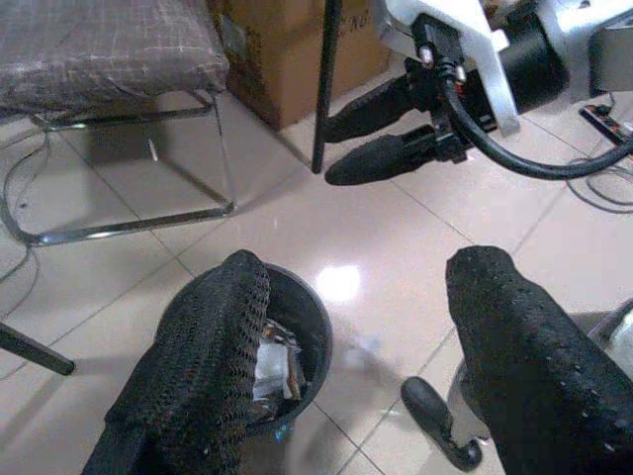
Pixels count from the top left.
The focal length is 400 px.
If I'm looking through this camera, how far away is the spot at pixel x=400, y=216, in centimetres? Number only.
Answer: 97.2
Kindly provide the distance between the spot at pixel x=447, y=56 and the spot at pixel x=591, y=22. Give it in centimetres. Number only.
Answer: 7.6
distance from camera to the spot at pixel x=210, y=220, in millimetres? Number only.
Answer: 910
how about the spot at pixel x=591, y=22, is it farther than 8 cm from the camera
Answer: Yep.
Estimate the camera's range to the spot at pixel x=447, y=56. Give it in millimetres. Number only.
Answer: 162
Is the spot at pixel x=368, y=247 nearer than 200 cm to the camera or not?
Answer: Yep.
